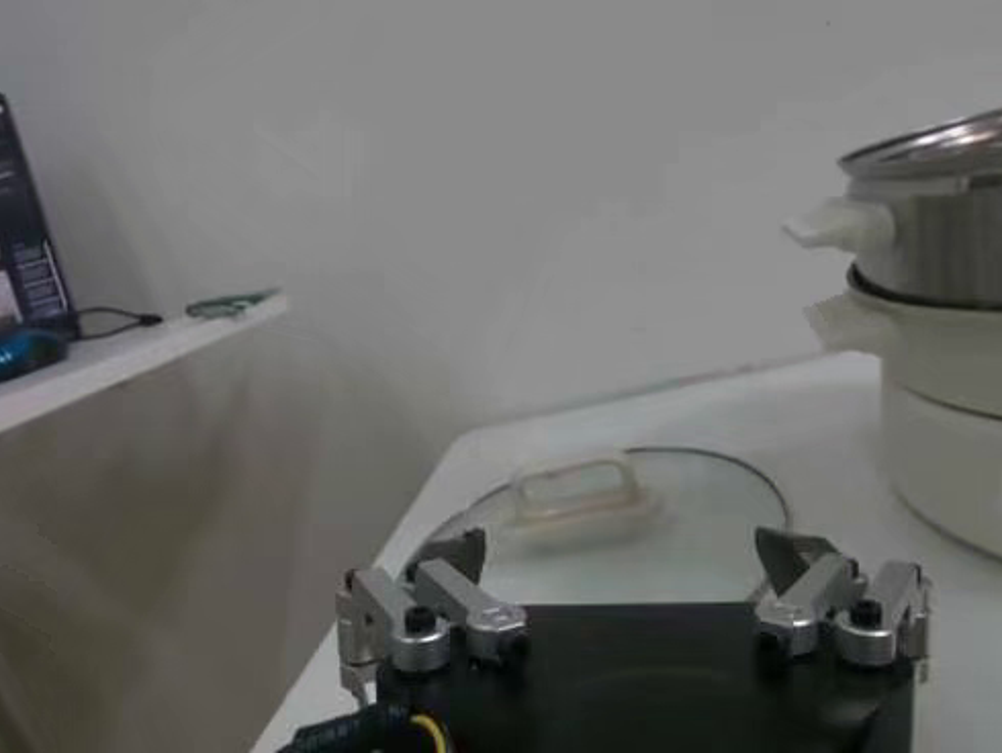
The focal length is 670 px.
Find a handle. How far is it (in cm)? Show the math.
Position in the image: (542, 508)
Endpoints: (516, 500), (634, 476)
Apparent span = sqrt((634 - 516)^2 + (500 - 476)^2) = 120 px
Real span ≈ 8.5 cm
Depth = focal length * real span / apparent span = 670 * 8.5 / 120 = 47.5 cm
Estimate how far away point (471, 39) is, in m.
0.67
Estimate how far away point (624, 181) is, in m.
0.70
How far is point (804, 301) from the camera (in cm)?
71.9
